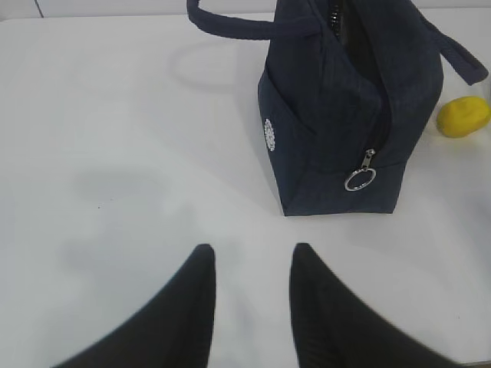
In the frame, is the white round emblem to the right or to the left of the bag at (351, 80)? Left.
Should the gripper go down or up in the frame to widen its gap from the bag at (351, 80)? Down.
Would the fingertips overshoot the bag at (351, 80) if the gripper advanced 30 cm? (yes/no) Yes.
